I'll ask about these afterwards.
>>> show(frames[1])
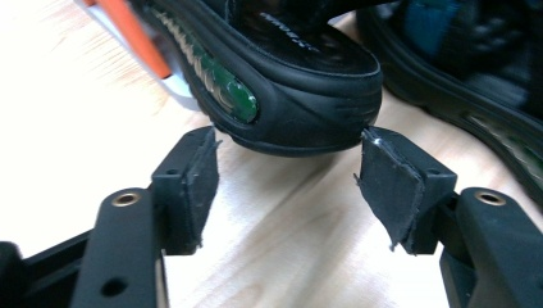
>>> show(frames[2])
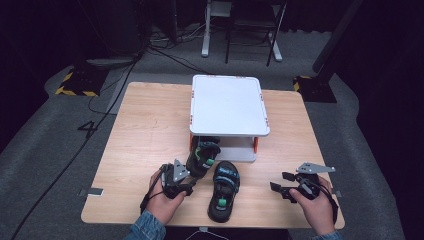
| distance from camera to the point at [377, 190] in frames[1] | 9 centimetres |
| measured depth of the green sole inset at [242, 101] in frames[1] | 9 centimetres |
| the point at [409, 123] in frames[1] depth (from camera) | 15 centimetres |
